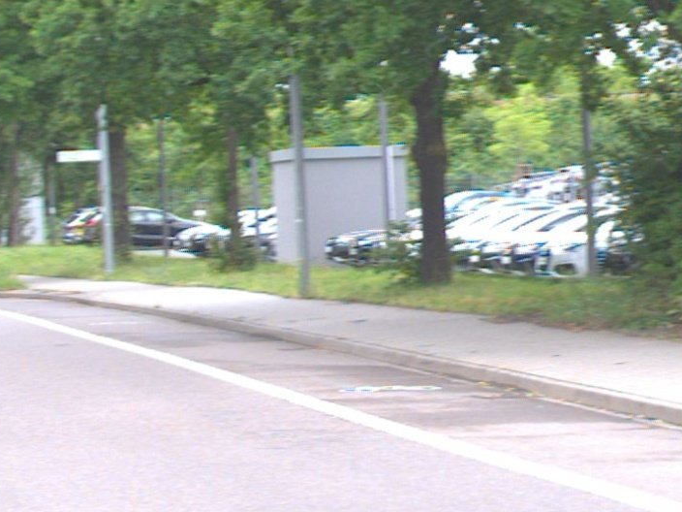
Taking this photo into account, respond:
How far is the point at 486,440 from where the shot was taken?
23666mm

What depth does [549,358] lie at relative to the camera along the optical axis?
32416 mm

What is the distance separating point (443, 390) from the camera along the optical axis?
30094mm

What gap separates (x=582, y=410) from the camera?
26.9 metres
